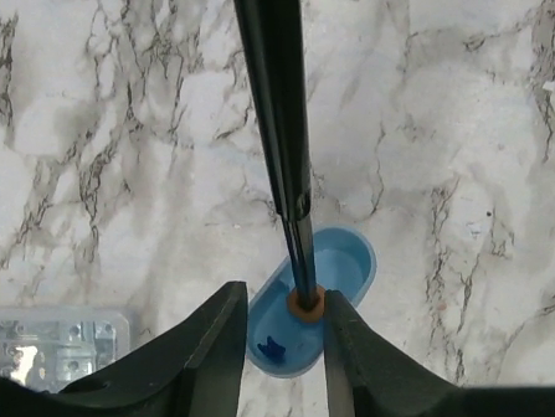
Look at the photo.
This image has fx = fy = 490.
Which one's nearer, pixel column 415, row 161 or the handle at column 297, row 236? Answer: the handle at column 297, row 236
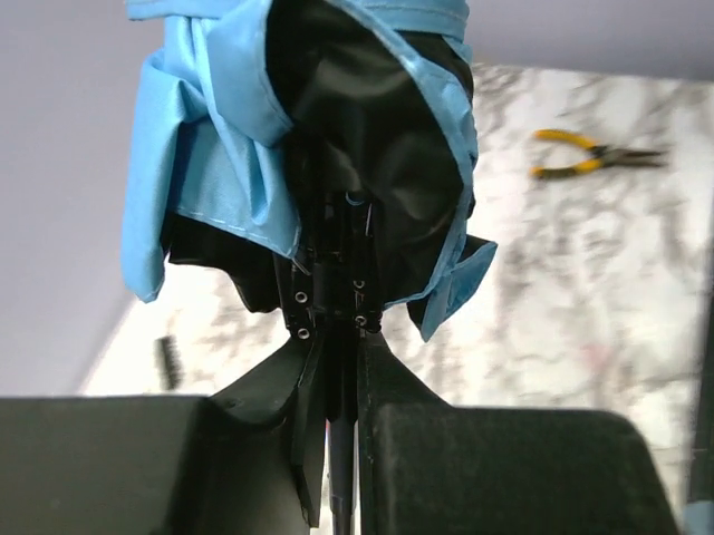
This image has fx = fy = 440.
Which one's nearer, pixel column 88, row 237 or the canopy at column 202, row 167? Answer: the canopy at column 202, row 167
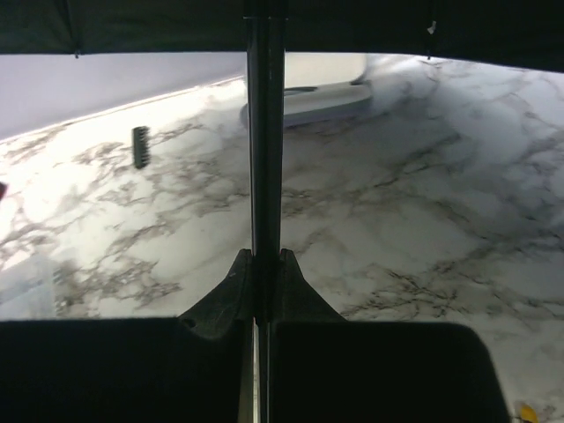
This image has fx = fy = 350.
Which one's nearer, the shaft at column 264, row 132 or pixel column 404, row 293? Answer: the shaft at column 264, row 132
